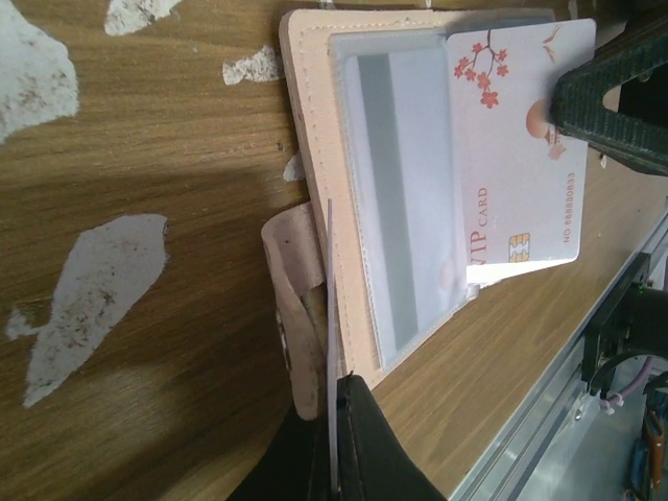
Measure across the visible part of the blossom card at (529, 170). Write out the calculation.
Physical size ≈ 8.3 cm
Endpoints: (519, 27), (537, 268)
Size in pixels = sqrt((537 - 519)^2 + (268 - 27)^2) = 242 px
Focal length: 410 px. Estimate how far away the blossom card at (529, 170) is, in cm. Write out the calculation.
Distance = focal length * physical size / size in pixels = 410 * 8.3 / 242 = 14.1 cm
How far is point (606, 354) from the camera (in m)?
0.349
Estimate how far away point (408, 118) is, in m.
0.117
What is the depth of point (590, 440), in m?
0.406
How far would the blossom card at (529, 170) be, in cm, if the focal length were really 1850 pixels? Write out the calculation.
Distance = focal length * physical size / size in pixels = 1850 * 8.3 / 242 = 63.5 cm
